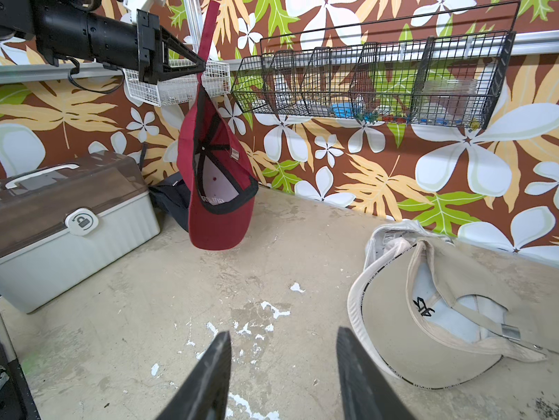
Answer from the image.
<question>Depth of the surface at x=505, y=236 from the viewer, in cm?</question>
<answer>The camera is 54.9 centimetres from the surface at x=505, y=236.</answer>
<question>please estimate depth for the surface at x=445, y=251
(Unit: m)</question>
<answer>0.402 metres or so.</answer>
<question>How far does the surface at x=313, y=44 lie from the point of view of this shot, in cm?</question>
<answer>Around 61.3 centimetres.</answer>
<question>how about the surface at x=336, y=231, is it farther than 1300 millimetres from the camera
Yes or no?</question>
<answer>No</answer>
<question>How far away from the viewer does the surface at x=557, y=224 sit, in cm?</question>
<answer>The surface at x=557, y=224 sits about 48.7 centimetres away.</answer>
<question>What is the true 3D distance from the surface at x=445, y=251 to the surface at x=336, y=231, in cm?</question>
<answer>That's roughly 27.1 centimetres.</answer>
